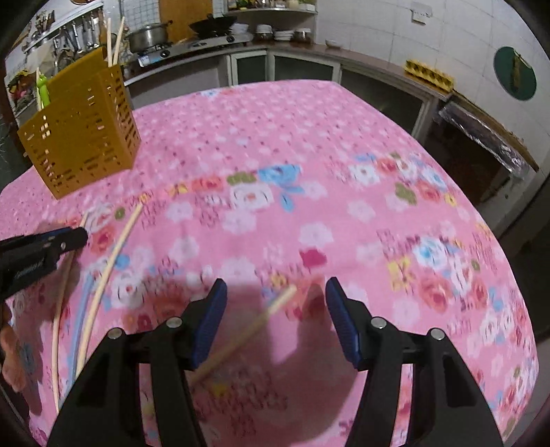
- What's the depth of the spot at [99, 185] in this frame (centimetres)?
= 19.5
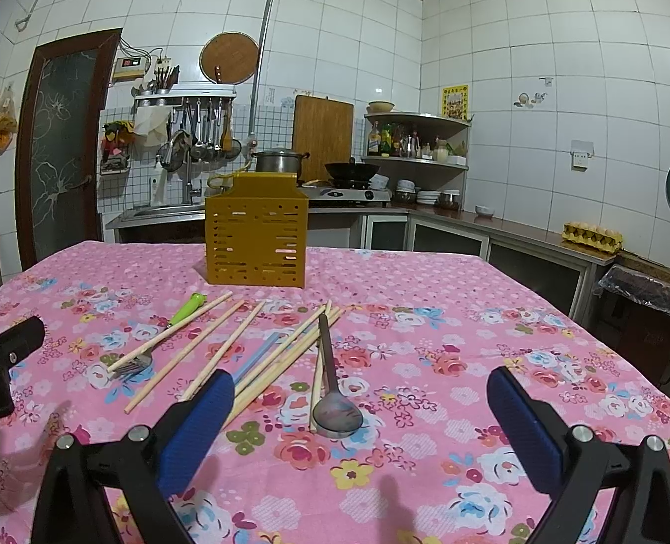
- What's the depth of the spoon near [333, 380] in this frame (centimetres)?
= 23.7
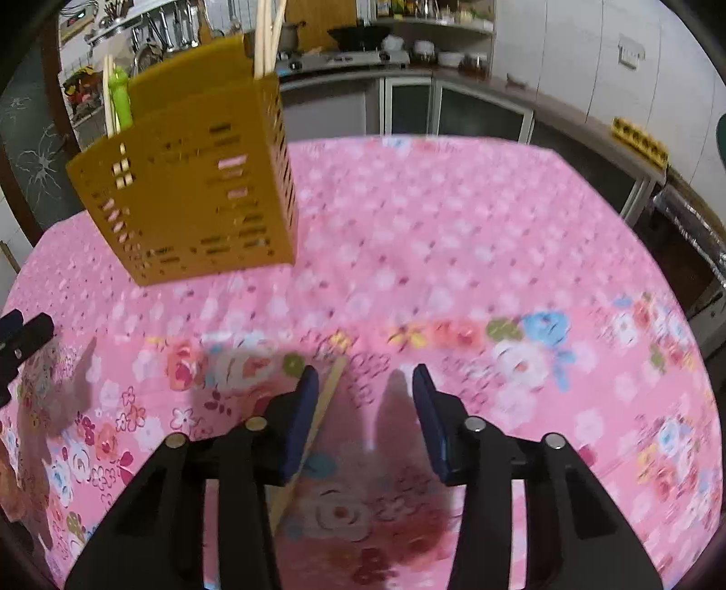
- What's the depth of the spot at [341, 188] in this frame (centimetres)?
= 25.2
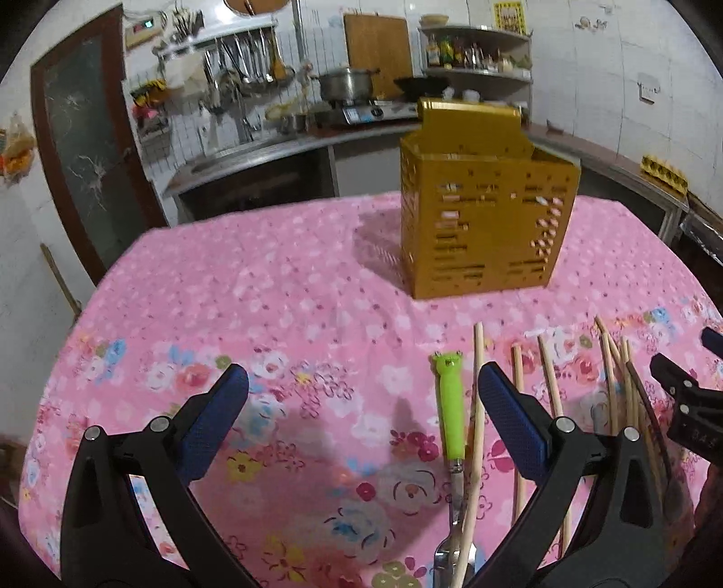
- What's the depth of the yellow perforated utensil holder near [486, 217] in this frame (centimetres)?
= 19.7
